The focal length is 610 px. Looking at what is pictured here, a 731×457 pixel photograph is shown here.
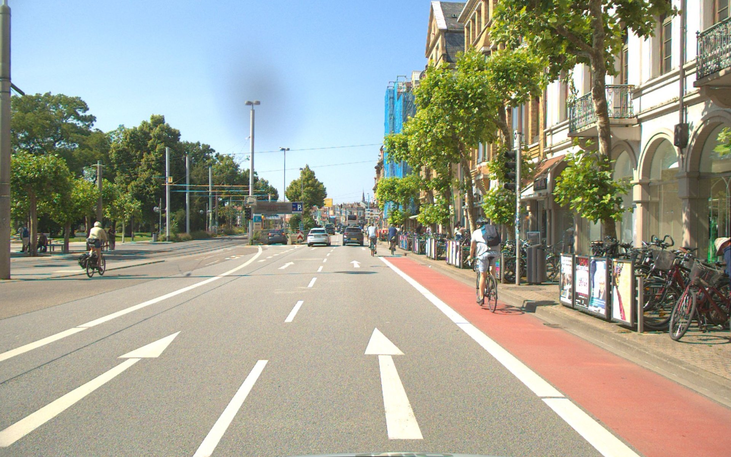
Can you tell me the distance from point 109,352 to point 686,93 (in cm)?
1467

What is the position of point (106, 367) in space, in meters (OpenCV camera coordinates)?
(-2.96, 1.52, 6.87)

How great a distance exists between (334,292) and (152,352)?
294 inches

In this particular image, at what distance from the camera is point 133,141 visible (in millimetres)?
79561

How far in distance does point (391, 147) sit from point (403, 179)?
1025 inches

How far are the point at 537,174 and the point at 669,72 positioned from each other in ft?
26.3

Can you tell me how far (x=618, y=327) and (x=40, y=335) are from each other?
8.67 meters

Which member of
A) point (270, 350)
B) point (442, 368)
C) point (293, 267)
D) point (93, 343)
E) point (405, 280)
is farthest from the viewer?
point (293, 267)

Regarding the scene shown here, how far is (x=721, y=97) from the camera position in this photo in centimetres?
1317

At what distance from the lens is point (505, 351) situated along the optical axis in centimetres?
778

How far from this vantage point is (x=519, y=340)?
8.58 meters

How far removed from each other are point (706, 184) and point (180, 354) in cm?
1375

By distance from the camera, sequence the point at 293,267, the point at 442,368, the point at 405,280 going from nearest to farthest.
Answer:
the point at 442,368, the point at 405,280, the point at 293,267

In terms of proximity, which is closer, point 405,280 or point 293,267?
point 405,280

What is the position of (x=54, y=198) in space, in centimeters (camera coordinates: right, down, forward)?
(-1766, -136, 3426)

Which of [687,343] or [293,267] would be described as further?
[293,267]

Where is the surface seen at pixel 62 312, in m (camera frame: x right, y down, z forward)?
(-5.95, 1.61, 11.83)

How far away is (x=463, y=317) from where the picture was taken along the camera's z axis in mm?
10872

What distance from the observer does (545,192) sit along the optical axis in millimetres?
26466

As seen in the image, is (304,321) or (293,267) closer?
(304,321)

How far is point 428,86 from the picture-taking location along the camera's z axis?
844 inches

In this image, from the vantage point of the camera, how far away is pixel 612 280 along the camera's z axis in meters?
9.76

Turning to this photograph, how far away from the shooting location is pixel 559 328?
9.84 m
